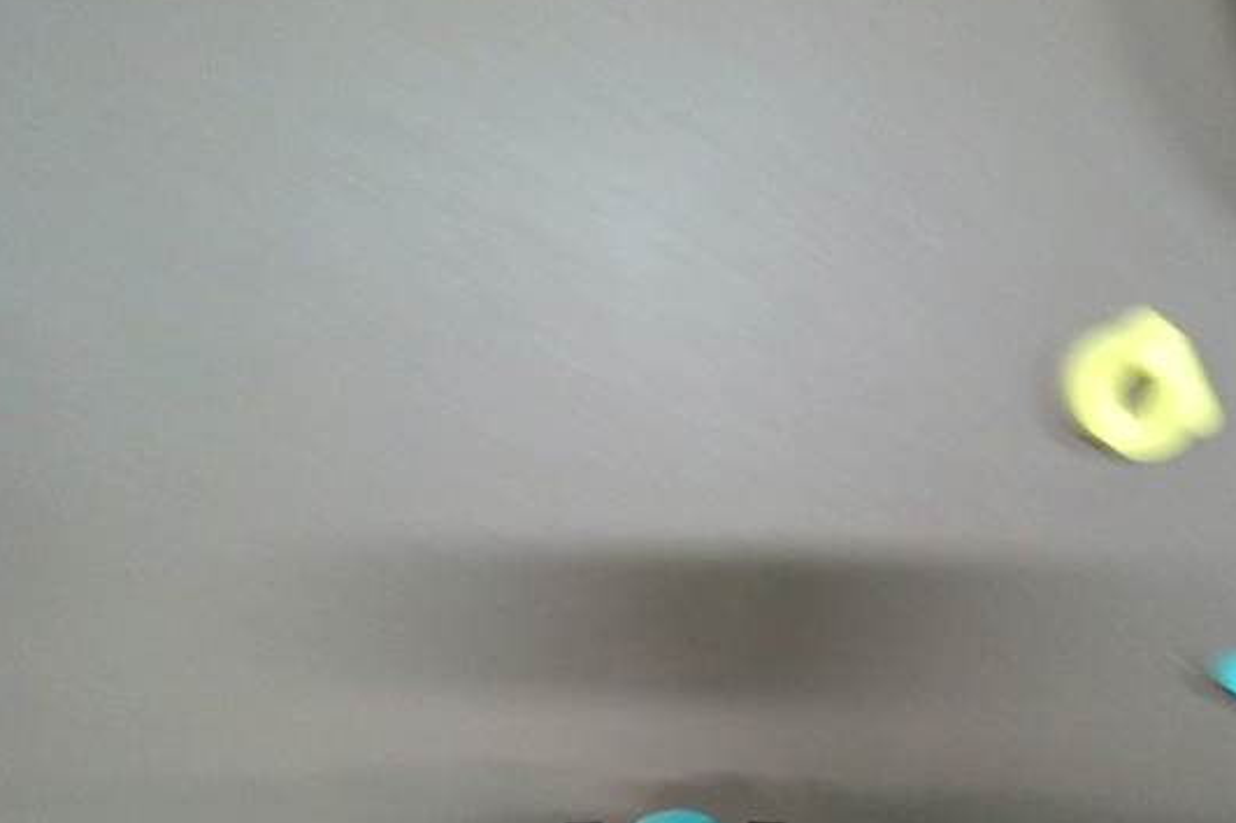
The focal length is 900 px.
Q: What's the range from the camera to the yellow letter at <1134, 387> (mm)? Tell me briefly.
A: The depth of the yellow letter at <1134, 387> is 192 mm.
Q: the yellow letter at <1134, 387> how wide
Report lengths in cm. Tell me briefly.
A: From the image, the width of the yellow letter at <1134, 387> is estimated at 2.9 cm.
